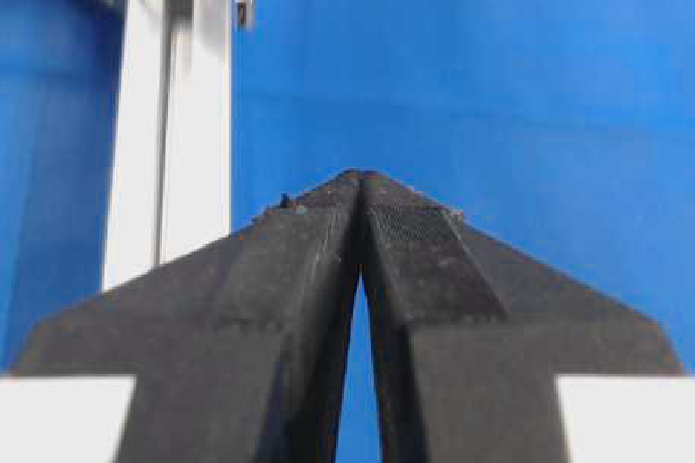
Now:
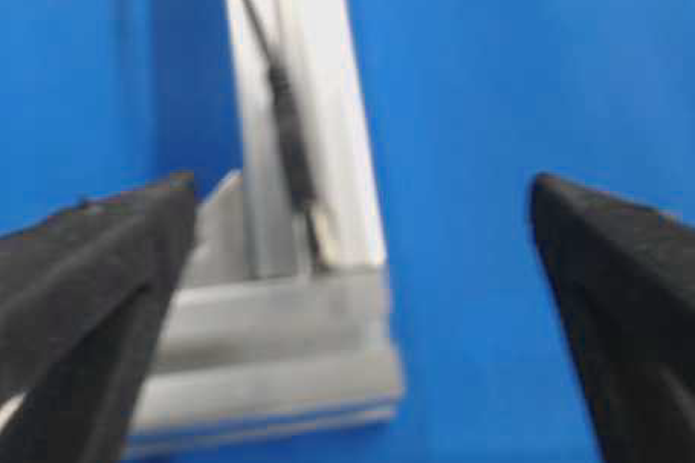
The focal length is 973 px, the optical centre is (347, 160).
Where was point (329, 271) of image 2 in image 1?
out of view
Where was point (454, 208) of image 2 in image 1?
out of view
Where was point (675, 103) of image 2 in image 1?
out of view
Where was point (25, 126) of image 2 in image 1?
out of view
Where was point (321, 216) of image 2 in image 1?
out of view
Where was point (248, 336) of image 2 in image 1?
out of view
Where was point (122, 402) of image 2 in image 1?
on the gripper
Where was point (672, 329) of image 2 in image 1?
on the gripper
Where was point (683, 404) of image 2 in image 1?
on the gripper
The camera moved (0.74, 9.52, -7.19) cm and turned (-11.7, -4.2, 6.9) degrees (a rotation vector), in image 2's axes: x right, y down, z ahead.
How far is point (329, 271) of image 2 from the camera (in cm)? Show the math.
Same point in image 1: out of view, so can't triangulate
Depth by eye: about 22.5 cm
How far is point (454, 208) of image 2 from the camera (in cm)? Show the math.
Same point in image 1: out of view, so can't triangulate
Depth by eye: about 26.7 cm
